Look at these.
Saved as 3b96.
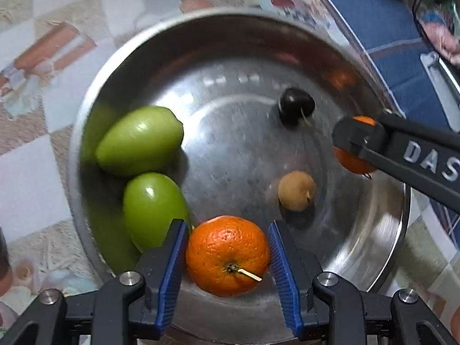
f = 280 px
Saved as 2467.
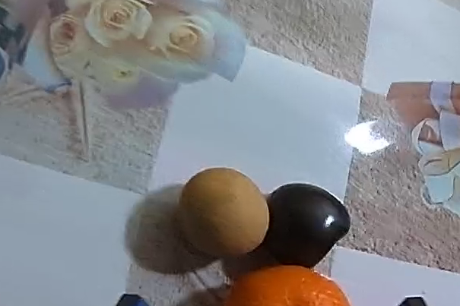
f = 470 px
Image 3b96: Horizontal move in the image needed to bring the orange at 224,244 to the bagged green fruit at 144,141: left.
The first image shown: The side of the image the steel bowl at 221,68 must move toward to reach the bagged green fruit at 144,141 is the left.
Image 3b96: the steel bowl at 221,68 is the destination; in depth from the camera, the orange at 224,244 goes farther
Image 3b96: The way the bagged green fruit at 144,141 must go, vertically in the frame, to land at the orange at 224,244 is down.
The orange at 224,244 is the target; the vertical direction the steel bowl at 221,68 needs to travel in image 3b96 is down.
